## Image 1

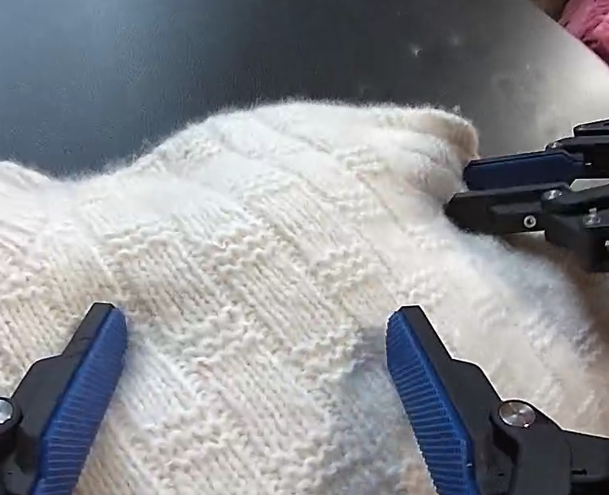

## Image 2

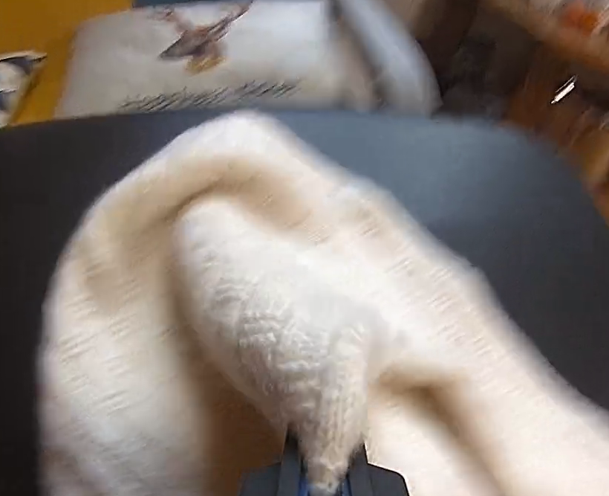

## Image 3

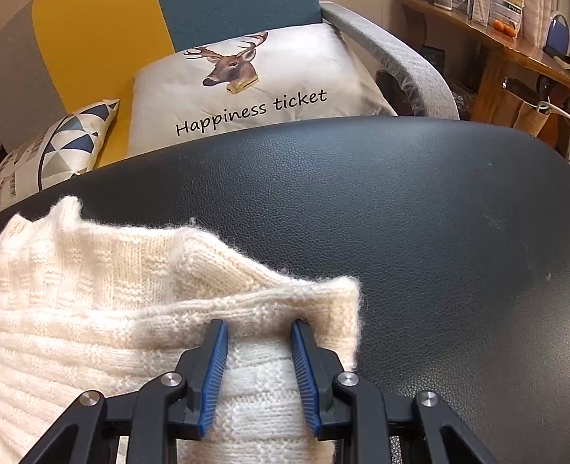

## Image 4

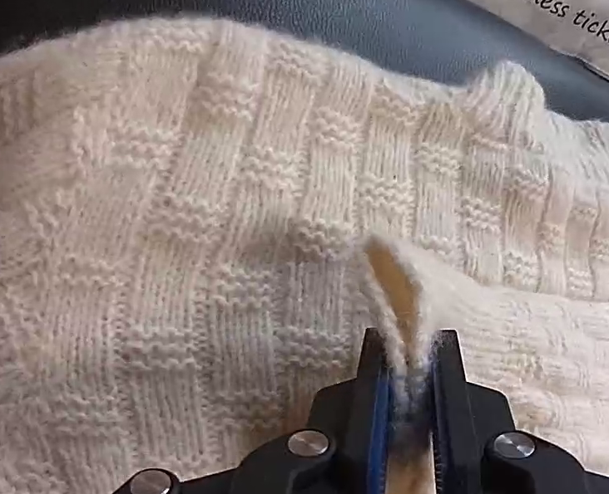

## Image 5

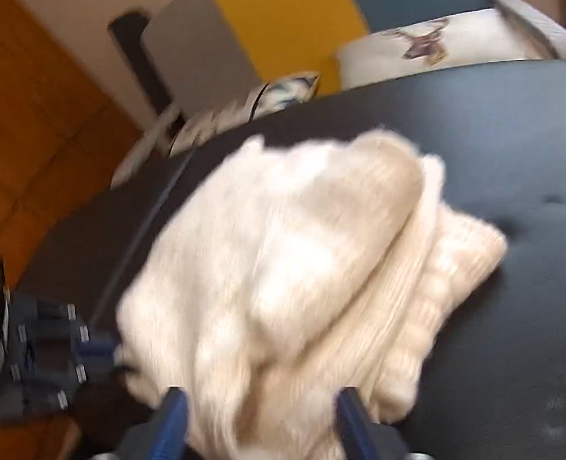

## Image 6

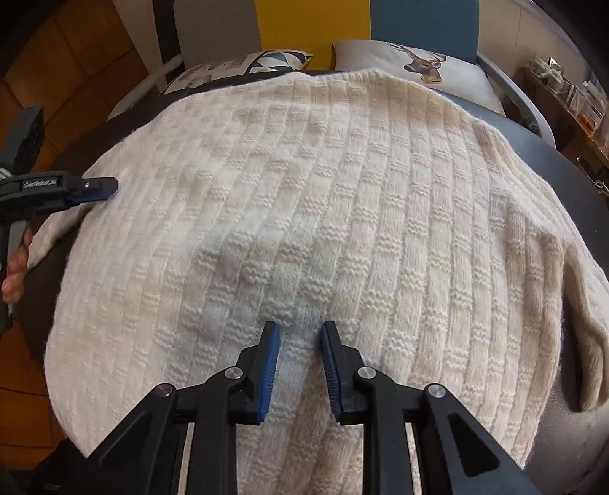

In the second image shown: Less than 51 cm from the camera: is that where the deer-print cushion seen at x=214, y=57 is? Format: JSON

{"estimate": false}

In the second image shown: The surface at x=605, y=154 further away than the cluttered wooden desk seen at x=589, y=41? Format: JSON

{"estimate": true}

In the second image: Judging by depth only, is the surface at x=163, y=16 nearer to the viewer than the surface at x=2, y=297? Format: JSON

{"estimate": false}

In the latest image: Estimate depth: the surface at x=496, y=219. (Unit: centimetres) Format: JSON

{"estimate_cm": 13.3}

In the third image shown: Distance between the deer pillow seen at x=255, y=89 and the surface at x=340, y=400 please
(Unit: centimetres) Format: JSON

{"estimate_cm": 51.3}

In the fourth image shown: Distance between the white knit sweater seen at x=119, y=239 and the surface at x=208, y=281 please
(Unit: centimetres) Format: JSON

{"estimate_cm": 2.8}

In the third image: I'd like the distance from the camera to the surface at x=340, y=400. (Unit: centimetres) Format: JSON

{"estimate_cm": 7.2}

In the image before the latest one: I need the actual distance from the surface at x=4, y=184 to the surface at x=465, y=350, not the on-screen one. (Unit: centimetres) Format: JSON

{"estimate_cm": 158.4}

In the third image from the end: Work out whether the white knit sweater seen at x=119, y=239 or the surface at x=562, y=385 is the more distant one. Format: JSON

{"estimate": "surface at x=562, y=385"}

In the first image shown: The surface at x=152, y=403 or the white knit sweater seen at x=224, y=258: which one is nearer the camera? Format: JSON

{"estimate": "surface at x=152, y=403"}

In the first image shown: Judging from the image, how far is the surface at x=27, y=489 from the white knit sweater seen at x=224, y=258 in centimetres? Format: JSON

{"estimate_cm": 8.0}

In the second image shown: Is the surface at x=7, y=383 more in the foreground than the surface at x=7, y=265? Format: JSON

{"estimate": true}

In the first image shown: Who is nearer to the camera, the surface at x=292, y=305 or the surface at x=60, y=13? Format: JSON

{"estimate": "surface at x=292, y=305"}

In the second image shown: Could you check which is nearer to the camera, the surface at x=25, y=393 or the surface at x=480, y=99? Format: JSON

{"estimate": "surface at x=25, y=393"}

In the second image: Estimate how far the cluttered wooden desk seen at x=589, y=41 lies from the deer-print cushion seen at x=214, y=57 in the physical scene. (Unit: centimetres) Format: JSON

{"estimate_cm": 70.9}

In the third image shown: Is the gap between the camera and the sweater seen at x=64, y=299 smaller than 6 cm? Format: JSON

{"estimate": false}

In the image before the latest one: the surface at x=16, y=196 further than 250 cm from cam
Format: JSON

{"estimate": false}

